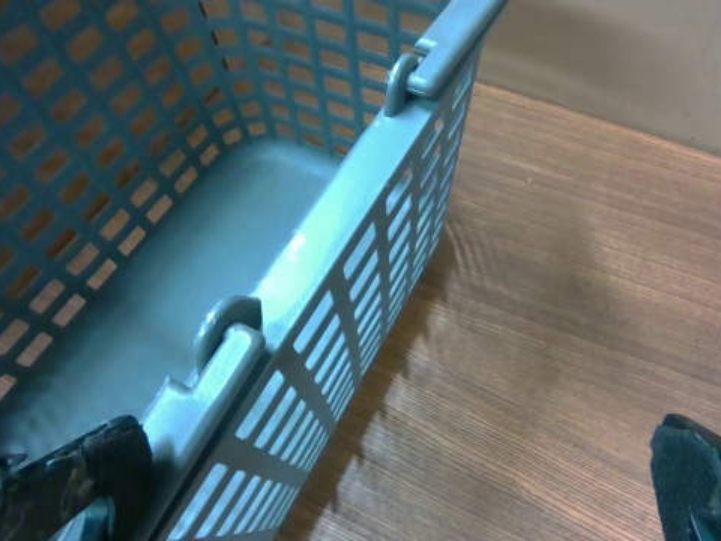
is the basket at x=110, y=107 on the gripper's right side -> no
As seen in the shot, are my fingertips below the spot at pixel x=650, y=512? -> no
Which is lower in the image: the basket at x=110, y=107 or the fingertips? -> the fingertips
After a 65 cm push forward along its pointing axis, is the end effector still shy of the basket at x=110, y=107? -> no
